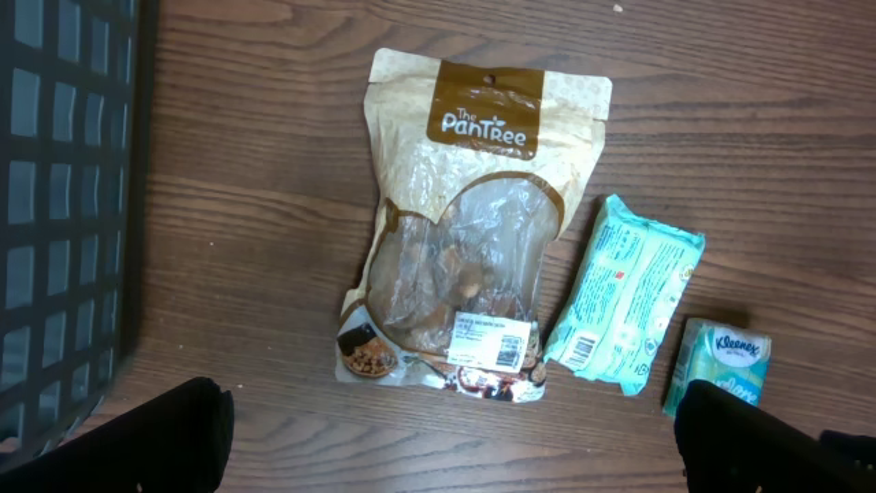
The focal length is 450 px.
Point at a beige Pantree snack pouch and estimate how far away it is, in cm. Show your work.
Location: (487, 134)
Edges: (450, 387), (491, 68)
Apparent size = √((491 - 450)² + (387 - 68)²) = 322 px
True size ≈ 21.6 cm
Distance = focal length · true size / apparent size = 450 · 21.6 / 322 = 30.2 cm
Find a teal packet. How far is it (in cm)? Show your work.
Location: (643, 254)
Edges: (588, 379), (655, 221)
Apparent size = √((655 - 588)² + (379 - 221)²) = 172 px
True size ≈ 11.7 cm
Distance = focal length · true size / apparent size = 450 · 11.7 / 172 = 30.6 cm
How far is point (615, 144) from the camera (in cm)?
31.2
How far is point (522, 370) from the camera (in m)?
0.299
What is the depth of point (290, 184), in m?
0.308
